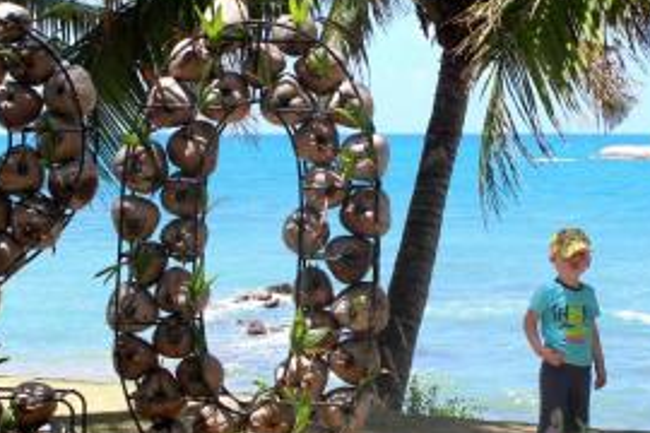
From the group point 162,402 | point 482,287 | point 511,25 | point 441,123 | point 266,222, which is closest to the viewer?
point 162,402

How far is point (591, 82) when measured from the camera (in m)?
13.4

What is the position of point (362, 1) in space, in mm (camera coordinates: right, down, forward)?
(268, -1550, 10622)

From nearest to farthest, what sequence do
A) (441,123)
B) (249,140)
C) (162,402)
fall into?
(162,402)
(441,123)
(249,140)

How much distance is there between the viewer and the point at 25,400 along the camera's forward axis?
811 centimetres

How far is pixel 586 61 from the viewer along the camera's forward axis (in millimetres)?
10468

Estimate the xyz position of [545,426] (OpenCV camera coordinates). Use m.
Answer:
(1.13, 1.08, 7.63)

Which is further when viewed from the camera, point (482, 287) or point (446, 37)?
point (482, 287)

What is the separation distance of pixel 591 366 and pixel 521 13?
2.86 meters

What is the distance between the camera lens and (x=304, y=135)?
318 inches

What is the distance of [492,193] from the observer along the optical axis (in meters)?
11.2

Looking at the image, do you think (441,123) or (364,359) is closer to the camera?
(364,359)

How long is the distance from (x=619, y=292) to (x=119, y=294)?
3472 centimetres

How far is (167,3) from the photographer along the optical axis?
12244mm

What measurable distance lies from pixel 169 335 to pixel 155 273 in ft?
1.13

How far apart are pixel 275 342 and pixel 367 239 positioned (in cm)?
1987

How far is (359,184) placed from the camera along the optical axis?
26.6 feet

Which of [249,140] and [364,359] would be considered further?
[249,140]

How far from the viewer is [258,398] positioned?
7.95 metres

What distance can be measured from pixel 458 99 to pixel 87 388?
3.90 m

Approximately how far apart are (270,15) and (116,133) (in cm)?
180

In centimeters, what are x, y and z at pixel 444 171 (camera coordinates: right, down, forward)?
(99, -37, 1229)

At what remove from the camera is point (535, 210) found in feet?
239
